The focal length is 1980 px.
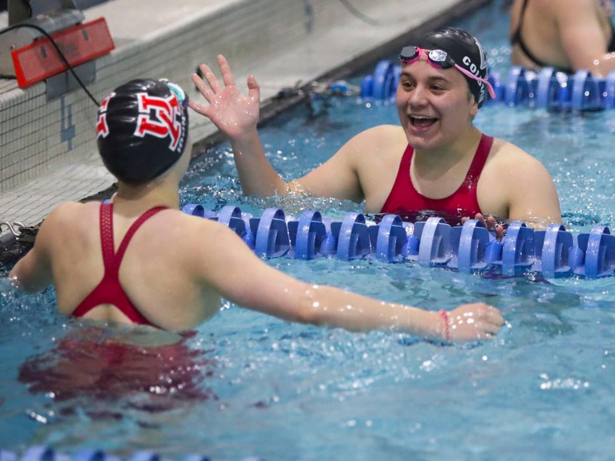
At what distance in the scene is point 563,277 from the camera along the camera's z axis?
8586mm

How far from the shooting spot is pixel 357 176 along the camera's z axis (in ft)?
31.5

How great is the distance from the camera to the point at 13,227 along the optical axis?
9.64 m

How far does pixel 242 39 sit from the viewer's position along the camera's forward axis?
54.6 ft

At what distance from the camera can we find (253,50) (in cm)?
1698

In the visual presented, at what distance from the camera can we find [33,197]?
35.8 feet

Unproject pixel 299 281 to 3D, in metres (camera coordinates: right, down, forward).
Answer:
(-0.03, 0.15, 5.96)

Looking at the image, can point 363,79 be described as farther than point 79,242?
Yes

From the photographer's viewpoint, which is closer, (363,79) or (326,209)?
(326,209)

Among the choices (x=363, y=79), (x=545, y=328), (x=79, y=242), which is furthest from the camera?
(x=363, y=79)

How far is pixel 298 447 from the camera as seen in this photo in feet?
19.3

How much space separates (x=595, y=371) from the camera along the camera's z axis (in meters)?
6.91

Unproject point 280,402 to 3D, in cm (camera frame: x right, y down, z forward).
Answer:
(-9, 54, 624)

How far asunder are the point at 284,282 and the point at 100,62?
725cm

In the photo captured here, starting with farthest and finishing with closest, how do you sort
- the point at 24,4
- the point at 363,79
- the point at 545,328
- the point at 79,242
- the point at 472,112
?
the point at 363,79
the point at 24,4
the point at 472,112
the point at 545,328
the point at 79,242

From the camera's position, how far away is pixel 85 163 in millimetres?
12273

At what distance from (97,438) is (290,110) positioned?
30.1 ft

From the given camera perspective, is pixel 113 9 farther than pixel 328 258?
Yes

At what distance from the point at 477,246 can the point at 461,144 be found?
54 centimetres

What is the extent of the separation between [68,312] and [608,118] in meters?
8.01

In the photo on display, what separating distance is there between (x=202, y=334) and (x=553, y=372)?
4.08 feet

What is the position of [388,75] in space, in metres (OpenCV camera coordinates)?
(0.62, -1.18, 15.08)

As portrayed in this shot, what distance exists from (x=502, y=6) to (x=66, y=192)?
38.9 ft
